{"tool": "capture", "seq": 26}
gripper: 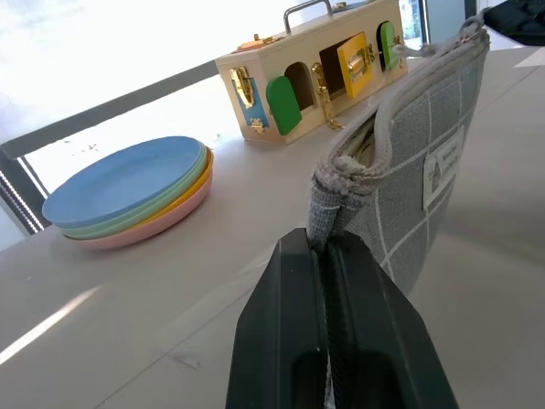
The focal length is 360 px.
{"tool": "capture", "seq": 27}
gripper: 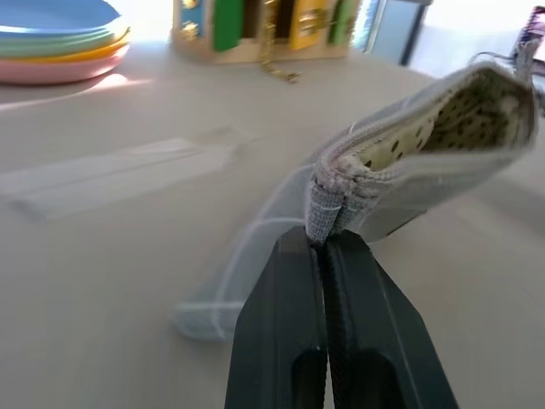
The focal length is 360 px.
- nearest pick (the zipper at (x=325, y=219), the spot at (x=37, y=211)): zipper at (x=325, y=219)
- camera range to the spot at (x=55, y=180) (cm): 22.8
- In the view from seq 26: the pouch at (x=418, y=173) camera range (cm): 14.2
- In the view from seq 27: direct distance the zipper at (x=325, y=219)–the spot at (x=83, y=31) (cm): 35.0
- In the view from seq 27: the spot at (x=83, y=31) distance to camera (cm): 33.1
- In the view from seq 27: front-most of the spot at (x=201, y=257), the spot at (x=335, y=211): spot at (x=335, y=211)
